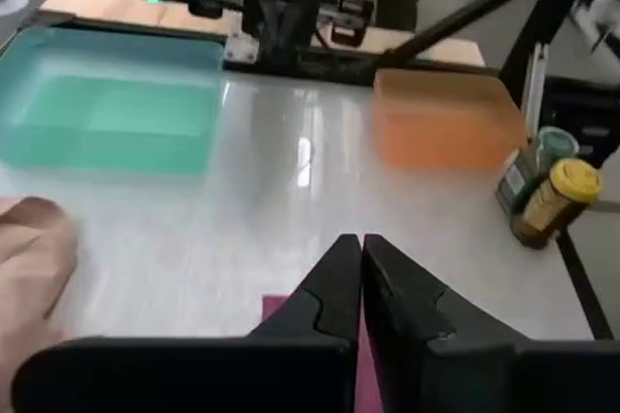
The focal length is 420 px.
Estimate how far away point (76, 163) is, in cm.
47.8
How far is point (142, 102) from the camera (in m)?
0.56
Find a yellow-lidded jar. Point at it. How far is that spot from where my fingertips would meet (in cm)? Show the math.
Where the fingertips would meet: pixel (363, 255), depth ≈ 11.0 cm
Yellow-lidded jar: pixel (569, 190), depth ≈ 41.8 cm
Ahead = object depth - fingertip depth = 41.8 - 11.0 = 30.8 cm
Right of the fingertips ≈ 23.4 cm
Down from the fingertips ≈ -1.0 cm
Total distance = √(ahead² + right² + down²) = √(30.8² + 23.4² + (-1.0)²) = 38.7 cm
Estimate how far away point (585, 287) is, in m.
0.46
